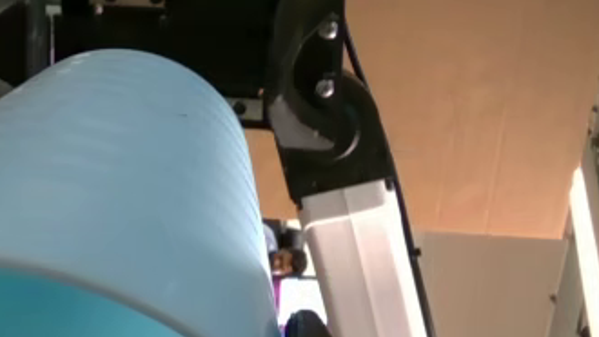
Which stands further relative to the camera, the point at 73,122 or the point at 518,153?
the point at 518,153

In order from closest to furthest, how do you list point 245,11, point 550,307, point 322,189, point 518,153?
point 245,11
point 322,189
point 518,153
point 550,307

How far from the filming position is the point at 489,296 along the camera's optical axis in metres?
3.680

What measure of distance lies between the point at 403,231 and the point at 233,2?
168 mm

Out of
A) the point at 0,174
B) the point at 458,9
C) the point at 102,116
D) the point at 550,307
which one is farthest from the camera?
the point at 550,307

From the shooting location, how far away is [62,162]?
7.3 centimetres

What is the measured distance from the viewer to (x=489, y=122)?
2.869 ft

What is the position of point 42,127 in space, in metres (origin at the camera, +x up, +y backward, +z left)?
(0.006, -0.081, 0.036)

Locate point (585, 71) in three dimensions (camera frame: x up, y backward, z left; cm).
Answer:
(13.8, -83.8, -40.3)

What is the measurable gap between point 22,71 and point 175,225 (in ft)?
0.611

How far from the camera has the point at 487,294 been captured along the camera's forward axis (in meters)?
3.675

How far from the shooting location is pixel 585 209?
3091 millimetres

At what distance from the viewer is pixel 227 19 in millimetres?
244

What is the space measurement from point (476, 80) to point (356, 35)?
0.606ft

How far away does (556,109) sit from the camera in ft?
2.826

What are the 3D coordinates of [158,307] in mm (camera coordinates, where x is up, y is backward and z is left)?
(-14, -61, 15)

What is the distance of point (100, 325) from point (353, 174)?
8.46 inches

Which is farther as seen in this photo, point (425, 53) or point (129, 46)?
point (425, 53)

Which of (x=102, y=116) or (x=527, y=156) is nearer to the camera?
(x=102, y=116)

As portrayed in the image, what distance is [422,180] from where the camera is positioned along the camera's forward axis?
91.9 centimetres

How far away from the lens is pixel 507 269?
361.4 centimetres

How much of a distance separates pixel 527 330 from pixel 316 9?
3947 millimetres

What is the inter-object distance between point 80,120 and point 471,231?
91.6cm
